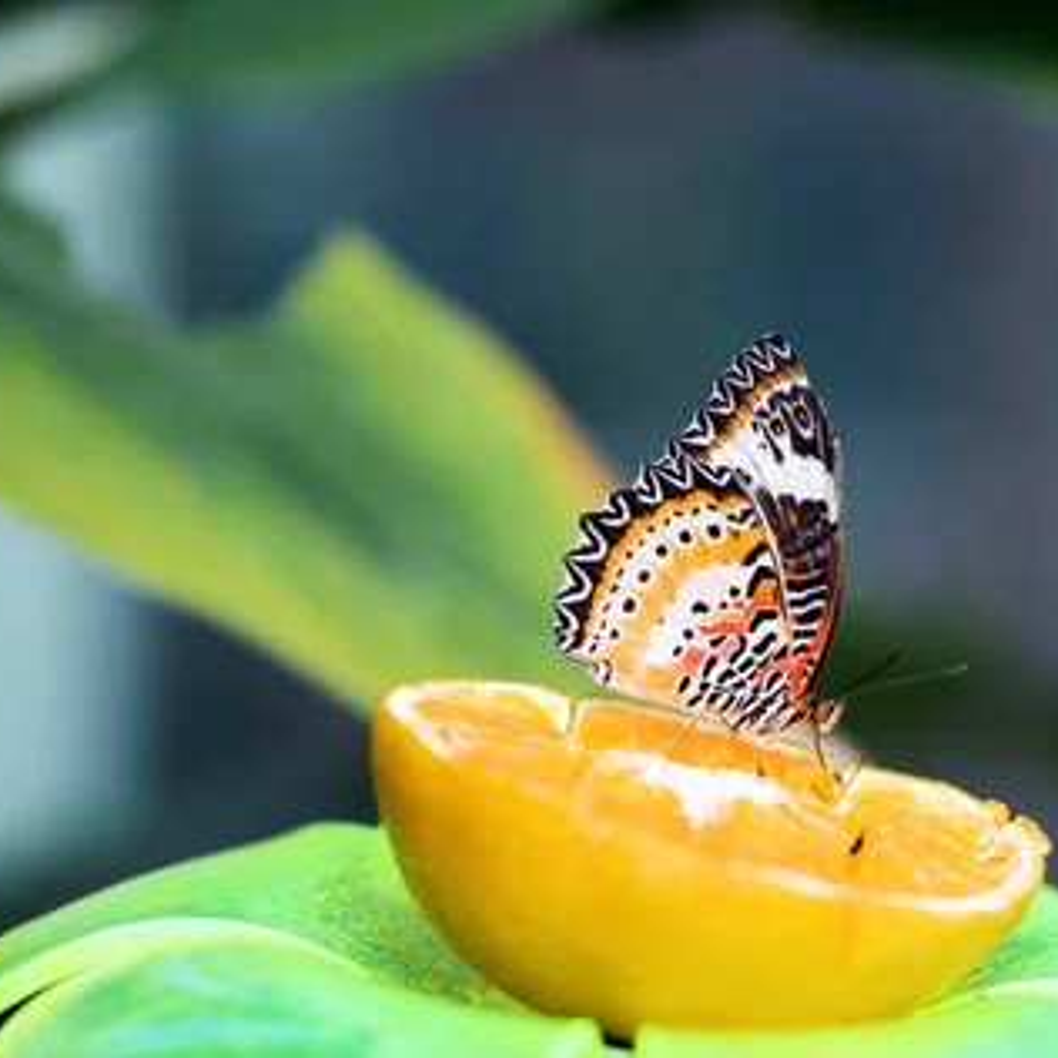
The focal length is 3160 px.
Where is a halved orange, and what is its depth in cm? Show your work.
Position in the image: (688, 865)
Edges: (380, 805), (1009, 925)
Span in pixels = √((1009 − 380)² + (925 − 805)²) = 640 px
Actual span ≈ 6.6 cm
Depth = focal length × actual span ÷ span in pixels = 3160 × 6.6 ÷ 640 = 32.6 cm
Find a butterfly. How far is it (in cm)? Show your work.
Position in the image: (721, 560)
Edges: (674, 704), (785, 343)
Span in pixels = √((785 − 674)² + (704 − 343)²) = 378 px
Actual span ≈ 4.6 cm
Depth = focal length × actual span ÷ span in pixels = 3160 × 4.6 ÷ 378 = 38.5 cm
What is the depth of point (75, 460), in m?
0.466
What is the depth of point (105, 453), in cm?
47.3
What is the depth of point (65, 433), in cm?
46.9
